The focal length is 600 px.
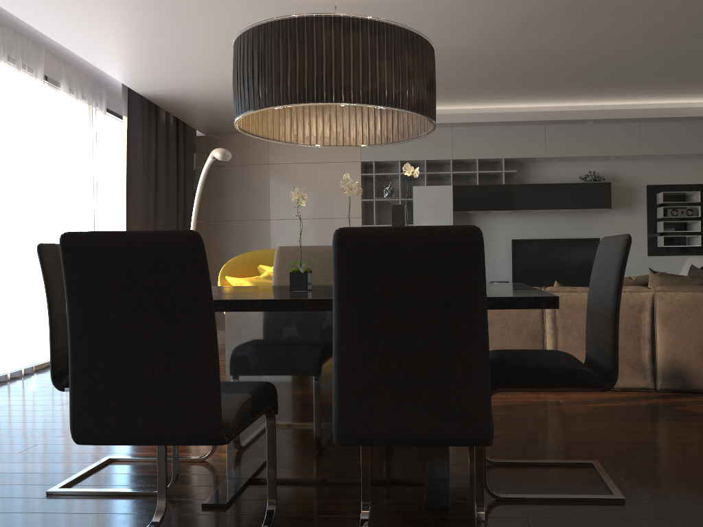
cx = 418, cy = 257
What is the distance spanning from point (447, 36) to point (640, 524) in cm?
350

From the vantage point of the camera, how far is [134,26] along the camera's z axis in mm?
4133

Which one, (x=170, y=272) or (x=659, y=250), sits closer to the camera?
(x=170, y=272)

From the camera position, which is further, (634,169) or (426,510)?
(634,169)

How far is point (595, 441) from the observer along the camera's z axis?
9.44 feet

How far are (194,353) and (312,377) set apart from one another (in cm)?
90

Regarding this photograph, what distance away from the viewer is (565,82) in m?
6.24

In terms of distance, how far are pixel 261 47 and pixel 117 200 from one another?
5227mm

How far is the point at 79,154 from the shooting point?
5.65 meters

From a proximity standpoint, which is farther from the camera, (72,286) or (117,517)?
(117,517)

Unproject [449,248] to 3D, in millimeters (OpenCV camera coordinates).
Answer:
(76, -23, 1466)

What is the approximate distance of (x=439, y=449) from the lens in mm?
2371

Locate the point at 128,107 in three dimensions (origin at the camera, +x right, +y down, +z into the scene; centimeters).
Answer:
(-286, -149, 598)

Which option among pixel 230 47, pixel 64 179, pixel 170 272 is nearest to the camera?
pixel 170 272

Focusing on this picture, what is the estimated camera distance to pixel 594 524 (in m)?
1.99

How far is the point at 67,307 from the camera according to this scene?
156 cm

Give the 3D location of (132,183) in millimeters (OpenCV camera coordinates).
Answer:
(-2831, -733, 5984)

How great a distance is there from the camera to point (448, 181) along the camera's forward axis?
7795 millimetres

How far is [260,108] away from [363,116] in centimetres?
38

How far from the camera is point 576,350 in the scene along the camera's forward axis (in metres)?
3.93

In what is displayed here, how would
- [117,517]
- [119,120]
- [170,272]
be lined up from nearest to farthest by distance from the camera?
[170,272], [117,517], [119,120]

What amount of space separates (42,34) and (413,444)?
16.1 feet

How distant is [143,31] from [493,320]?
10.4ft
